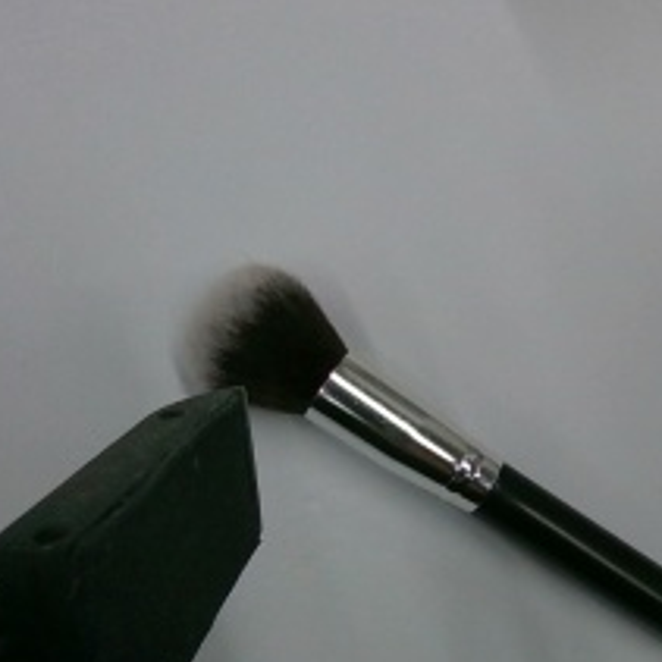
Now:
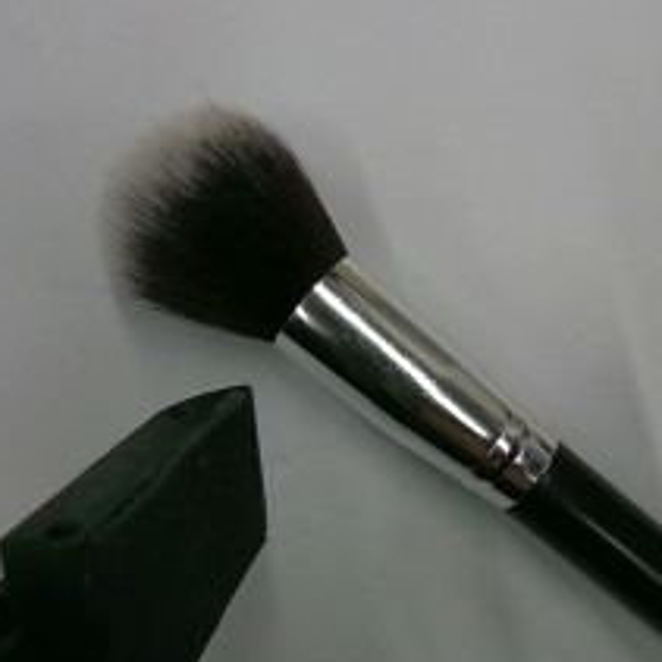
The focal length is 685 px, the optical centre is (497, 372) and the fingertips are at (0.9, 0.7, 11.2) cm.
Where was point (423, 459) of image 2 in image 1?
[411, 483]
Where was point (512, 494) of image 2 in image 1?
[476, 499]
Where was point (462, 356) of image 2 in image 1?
[432, 411]
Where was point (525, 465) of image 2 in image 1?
[482, 478]
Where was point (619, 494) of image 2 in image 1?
[550, 492]
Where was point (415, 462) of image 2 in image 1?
[406, 487]
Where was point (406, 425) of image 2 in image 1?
[398, 459]
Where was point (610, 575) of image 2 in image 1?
[550, 550]
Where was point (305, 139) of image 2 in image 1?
[313, 281]
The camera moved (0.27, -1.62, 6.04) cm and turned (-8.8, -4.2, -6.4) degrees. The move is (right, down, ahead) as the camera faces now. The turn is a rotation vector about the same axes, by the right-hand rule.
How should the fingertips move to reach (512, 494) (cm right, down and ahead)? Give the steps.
Match in image 1: (476, 499)
Lens distortion: small
Without the rotation = (476, 499) rotated by (8.8, 4.2, 6.4) degrees = (518, 392)
Parallax in y = 392 − 494 = -102 px
Pixels from centre = 392 − 372 = 20 px
Depth = (focal length × move down − pixels from centre × move ahead) / parallax = (685 × (-1.62) − 20 × 6.04) / (-102) = (-1109.7 − 120.8) / (-102) = -1230.5 / (-102) = 12.1 cm
Right of the camera = (x − centre x) × depth / focal length = (512 − 497) × 12.1 / 685 = 0.3 cm
Down from the camera = (y − centre y) × depth / focal length = (494 − 372) × 12.1 / 685 = 2.2 cm
From the fingertips = (right, down, depth) − fingertips = (0.3, 2.2, 12.1) − (0.9, 0.7, 11.2) = (-0.6, 1.5, 0.9) cm
Between the fingers? maybe
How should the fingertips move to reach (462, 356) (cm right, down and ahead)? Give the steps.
Match in image 1: (432, 411)
Lens distortion: small
Without the rotation = (432, 411) rotated by (8.8, 4.2, 6.4) degrees = (484, 301)
Parallax in y = 301 − 356 = -55 px
Pixels from centre = 301 − 372 = -71 px
Depth = (focal length × move down − pixels from centre × move ahead) / parallax = (685 × (-1.62) − (-71) × 6.04) / (-55) = (-1109.7 − (-428.84)) / (-55) = -680.86 / (-55) = 12.4 cm
Right of the camera = (x − centre x) × depth / focal length = (462 − 497) × 12.4 / 685 = -0.6 cm
Down from the camera = (y − centre y) × depth / focal length = (356 − 372) × 12.4 / 685 = -0.3 cm
From the fingertips = (right, down, depth) − fingertips = (-0.6, -0.3, 12.4) − (0.9, 0.7, 11.2) = (-1.5, -1.0, 1.2) cm
Between the fingers? maybe
